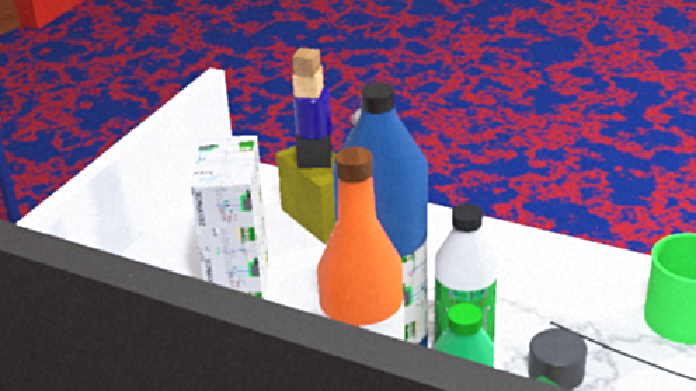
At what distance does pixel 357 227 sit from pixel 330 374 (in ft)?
1.627

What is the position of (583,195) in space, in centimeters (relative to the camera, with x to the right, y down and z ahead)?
(56.1, 0.1, 273.1)

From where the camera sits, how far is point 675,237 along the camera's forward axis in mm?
1193

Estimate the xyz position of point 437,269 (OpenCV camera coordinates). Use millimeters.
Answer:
(87, 73, 1102)

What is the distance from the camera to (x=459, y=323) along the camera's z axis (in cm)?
100.3

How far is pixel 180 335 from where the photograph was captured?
1.620 feet

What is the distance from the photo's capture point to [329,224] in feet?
4.378

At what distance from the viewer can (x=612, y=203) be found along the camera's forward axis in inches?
106.16

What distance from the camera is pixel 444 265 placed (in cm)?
109.0

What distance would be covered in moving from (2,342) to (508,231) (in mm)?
867

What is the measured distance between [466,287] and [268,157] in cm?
189.3

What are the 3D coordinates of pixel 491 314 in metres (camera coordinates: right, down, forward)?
(0.142, 0.118, 1.122)

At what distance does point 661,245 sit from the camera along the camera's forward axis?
118.8cm

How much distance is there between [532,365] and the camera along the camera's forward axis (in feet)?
3.679

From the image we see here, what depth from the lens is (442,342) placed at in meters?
1.026
